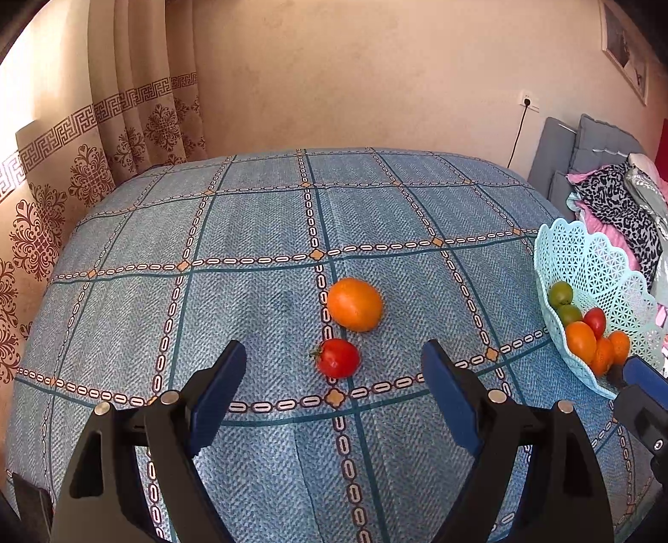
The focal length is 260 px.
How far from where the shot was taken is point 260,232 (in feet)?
0.85

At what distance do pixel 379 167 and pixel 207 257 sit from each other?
0.29m

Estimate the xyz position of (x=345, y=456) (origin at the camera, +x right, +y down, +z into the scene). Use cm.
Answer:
(0.7, 11.0, 12.8)

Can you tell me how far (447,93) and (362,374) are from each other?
1210 mm

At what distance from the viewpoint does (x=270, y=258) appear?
23.6 cm

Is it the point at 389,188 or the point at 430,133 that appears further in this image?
the point at 430,133

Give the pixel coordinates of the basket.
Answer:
[599, 268]

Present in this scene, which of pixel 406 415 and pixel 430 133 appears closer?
pixel 406 415

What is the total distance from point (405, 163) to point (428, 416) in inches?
15.36

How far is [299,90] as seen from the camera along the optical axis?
84.2 centimetres

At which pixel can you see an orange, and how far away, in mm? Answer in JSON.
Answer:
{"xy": [354, 305], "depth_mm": 175}

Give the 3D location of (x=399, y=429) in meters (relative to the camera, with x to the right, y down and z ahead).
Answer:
(0.041, 0.098, 0.139)

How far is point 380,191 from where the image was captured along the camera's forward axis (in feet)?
1.08

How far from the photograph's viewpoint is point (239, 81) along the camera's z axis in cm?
77.1

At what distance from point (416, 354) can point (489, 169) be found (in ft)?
1.44

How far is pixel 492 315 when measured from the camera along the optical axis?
7.92 inches

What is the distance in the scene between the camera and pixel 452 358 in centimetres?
17.5

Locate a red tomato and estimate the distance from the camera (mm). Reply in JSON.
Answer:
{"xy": [337, 358], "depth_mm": 155}

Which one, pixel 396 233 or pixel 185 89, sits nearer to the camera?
pixel 396 233

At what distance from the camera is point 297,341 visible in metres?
0.18
